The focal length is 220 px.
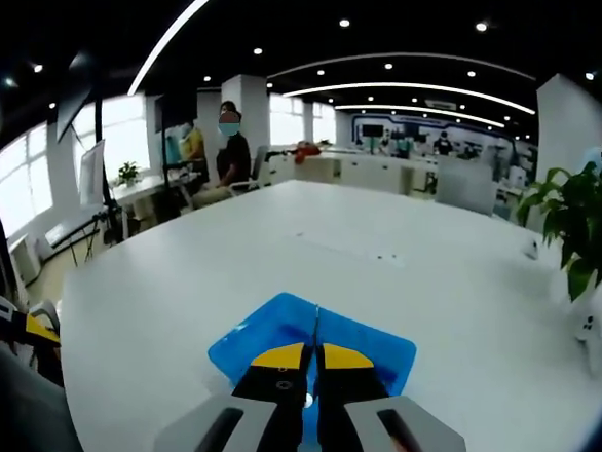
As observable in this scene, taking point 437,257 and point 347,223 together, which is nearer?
point 437,257

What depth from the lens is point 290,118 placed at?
17.477 feet

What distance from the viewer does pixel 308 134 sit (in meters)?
5.600

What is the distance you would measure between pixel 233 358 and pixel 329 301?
165 mm

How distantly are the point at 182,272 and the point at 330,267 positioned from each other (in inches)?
11.58

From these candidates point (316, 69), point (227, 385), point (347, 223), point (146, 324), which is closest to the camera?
point (227, 385)

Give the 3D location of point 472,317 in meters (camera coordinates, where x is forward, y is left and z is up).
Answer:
(0.231, -0.258, -0.136)

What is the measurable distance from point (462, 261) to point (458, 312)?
0.588 ft

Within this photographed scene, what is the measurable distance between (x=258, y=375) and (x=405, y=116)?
6.287 meters

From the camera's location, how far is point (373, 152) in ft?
16.862

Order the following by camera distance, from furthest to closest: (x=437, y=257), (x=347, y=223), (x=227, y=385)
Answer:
(x=347, y=223), (x=437, y=257), (x=227, y=385)

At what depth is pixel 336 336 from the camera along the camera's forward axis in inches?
8.43

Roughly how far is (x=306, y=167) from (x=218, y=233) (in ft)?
9.079

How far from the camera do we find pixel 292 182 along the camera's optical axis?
1158mm

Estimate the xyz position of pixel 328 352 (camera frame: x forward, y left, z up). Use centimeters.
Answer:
(9.1, -1.3, -6.1)

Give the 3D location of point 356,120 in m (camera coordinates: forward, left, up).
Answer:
(5.559, -1.560, 3.040)

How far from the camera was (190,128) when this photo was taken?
2.079m

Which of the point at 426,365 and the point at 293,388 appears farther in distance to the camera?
the point at 426,365

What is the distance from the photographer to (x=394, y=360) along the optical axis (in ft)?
0.566

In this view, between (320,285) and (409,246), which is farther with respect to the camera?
(409,246)

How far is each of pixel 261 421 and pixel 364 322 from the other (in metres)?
0.253

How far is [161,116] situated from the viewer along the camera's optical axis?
1371mm

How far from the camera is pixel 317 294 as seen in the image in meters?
0.322
